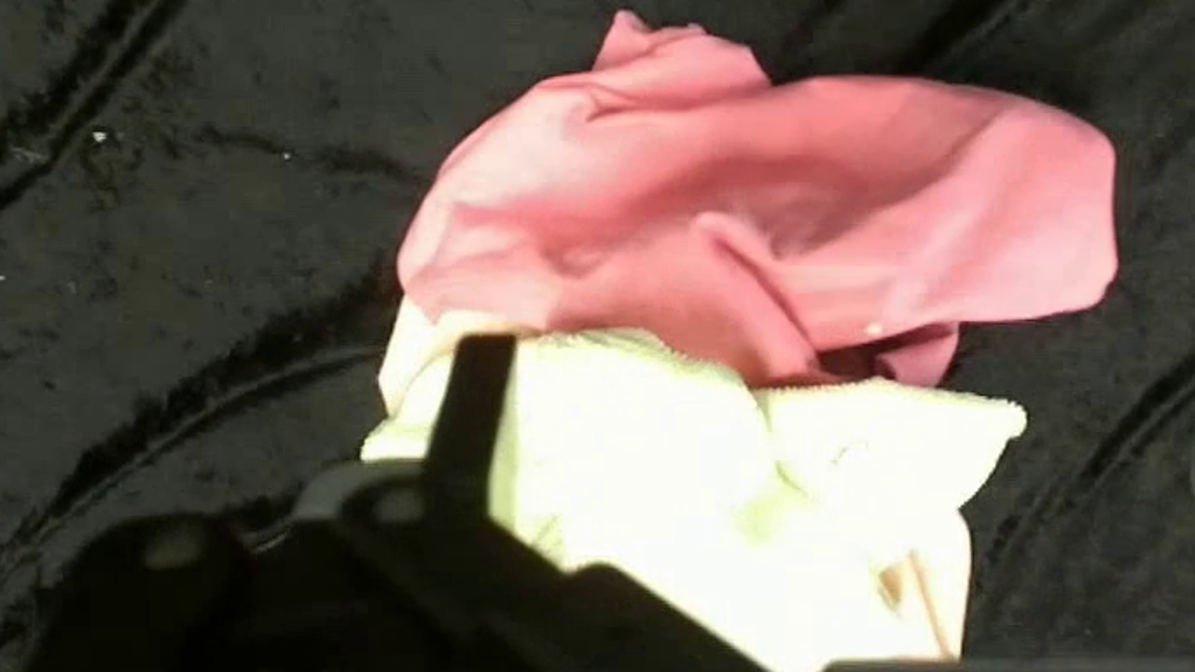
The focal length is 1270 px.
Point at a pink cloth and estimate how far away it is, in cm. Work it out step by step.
Location: (792, 224)
Edges: (457, 149), (1105, 286)
Apparent size = √((1105 − 457)² + (286 − 149)²) = 662 px
True size ≈ 24.4 cm
Depth = focal length × true size ÷ apparent size = 1270 × 24.4 ÷ 662 = 46.8 cm
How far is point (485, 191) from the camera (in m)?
0.49
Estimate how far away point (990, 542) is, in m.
0.59
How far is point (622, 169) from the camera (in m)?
0.47
